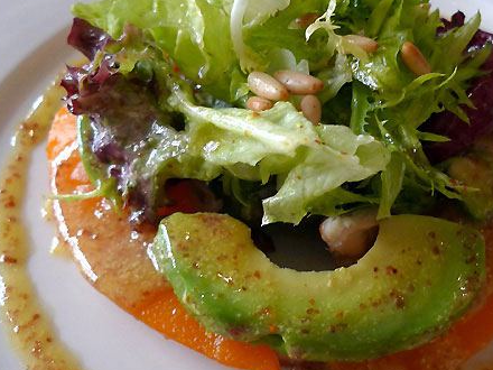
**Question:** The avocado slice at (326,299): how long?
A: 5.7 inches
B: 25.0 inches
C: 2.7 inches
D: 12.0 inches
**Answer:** C

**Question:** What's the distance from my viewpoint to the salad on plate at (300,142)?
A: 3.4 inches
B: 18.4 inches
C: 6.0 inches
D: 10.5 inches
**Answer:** D

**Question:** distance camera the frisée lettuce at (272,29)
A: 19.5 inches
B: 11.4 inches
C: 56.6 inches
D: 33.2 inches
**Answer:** B

